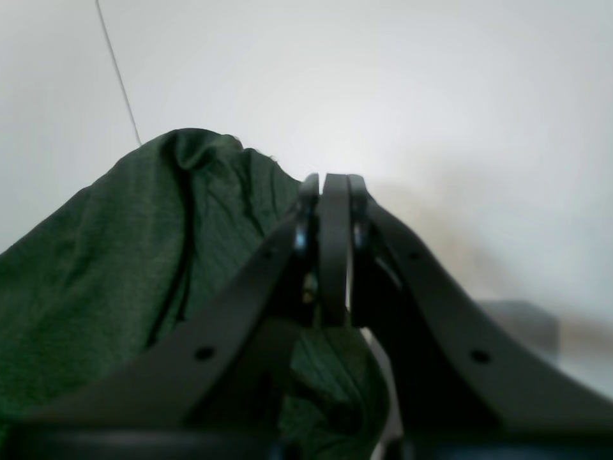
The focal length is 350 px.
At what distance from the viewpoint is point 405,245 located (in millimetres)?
86

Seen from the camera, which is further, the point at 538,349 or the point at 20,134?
the point at 20,134

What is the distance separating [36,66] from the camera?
251mm

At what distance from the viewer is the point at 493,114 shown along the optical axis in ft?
0.551

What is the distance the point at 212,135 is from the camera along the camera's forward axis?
0.205 meters

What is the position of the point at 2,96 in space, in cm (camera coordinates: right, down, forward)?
(-20.7, -9.1, 25.8)

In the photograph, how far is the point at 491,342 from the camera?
5.8 cm

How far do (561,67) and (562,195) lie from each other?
6.3cm

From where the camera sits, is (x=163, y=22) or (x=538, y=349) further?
(x=163, y=22)

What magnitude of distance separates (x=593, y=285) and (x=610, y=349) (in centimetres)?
3.0

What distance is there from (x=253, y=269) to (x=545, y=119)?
6.45 inches

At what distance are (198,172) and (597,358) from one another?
0.708 ft

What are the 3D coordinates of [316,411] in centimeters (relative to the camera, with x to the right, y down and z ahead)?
(0.5, 8.2, 15.8)

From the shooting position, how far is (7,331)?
8.54 inches

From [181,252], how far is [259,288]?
0.390 feet

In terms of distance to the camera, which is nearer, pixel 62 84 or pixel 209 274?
pixel 209 274

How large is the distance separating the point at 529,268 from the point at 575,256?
0.021 m

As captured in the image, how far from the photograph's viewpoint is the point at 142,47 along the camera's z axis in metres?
0.227

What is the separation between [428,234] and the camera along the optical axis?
6.89 inches

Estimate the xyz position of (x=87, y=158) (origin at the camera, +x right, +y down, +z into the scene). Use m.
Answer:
(-0.138, -0.045, 0.236)

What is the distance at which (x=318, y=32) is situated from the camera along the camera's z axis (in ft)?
0.641
